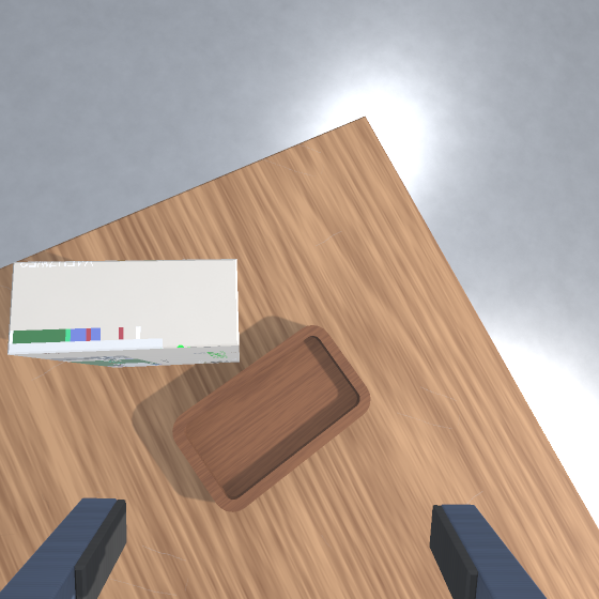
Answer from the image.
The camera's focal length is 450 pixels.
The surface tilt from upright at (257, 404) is 90°.
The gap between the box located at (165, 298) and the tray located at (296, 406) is 7 millimeters.
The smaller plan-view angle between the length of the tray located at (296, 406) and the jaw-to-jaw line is 37°.
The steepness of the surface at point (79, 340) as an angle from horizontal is 0°.
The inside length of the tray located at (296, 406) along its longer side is 122 millimeters.
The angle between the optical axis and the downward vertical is 13°.
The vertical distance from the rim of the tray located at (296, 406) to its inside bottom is 9 millimeters.
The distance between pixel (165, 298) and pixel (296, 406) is 183 millimeters.
